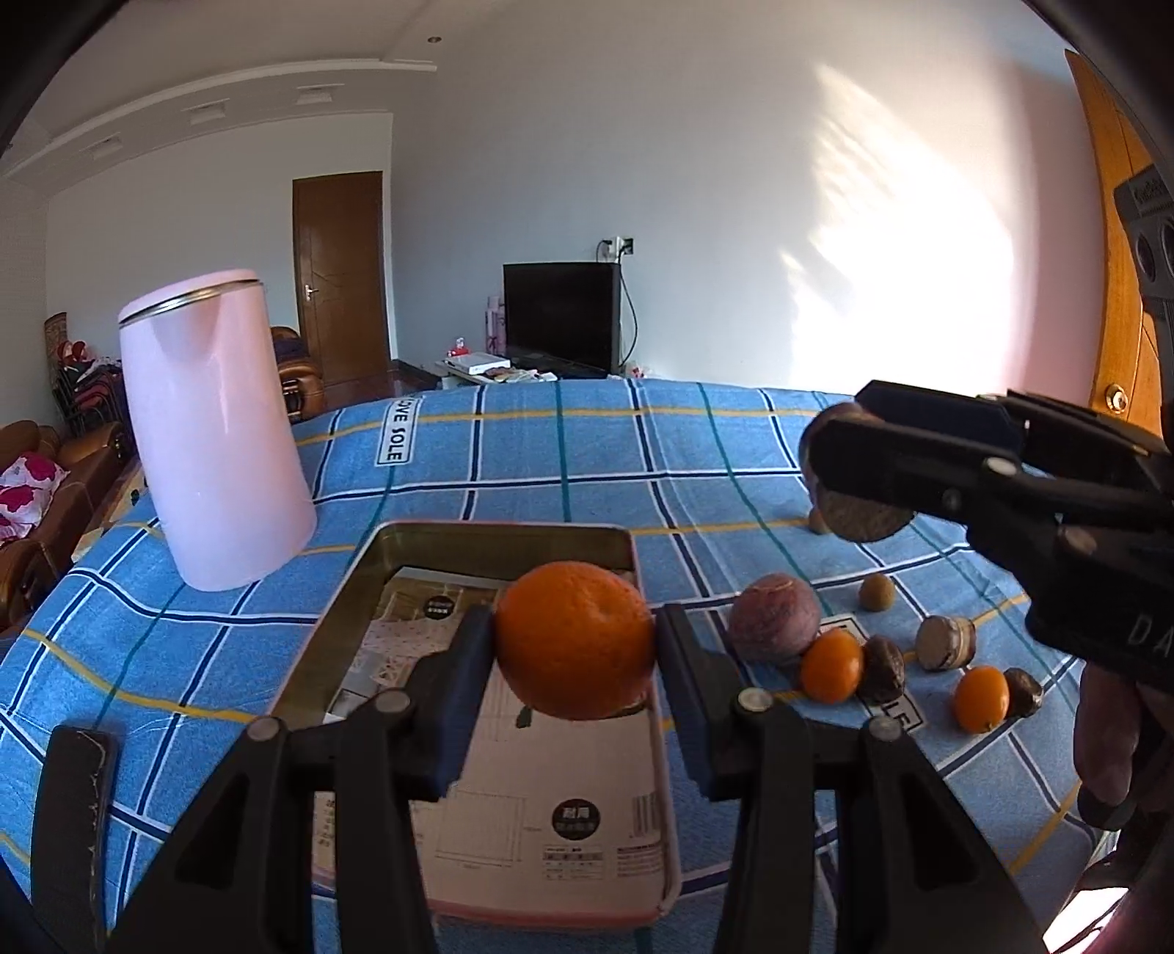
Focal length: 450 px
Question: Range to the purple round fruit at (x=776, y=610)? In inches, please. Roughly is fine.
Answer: Around 8 inches.

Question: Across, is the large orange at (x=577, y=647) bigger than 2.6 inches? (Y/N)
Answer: N.

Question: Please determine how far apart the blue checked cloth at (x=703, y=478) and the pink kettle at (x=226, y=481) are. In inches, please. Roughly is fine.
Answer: Around 15 inches.

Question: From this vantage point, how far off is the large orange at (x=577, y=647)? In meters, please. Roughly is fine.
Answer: Around 0.10 meters.

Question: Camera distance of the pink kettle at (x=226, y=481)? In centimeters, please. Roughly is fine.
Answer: Around 23 centimeters.

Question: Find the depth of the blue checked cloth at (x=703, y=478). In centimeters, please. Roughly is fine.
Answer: Around 39 centimeters.

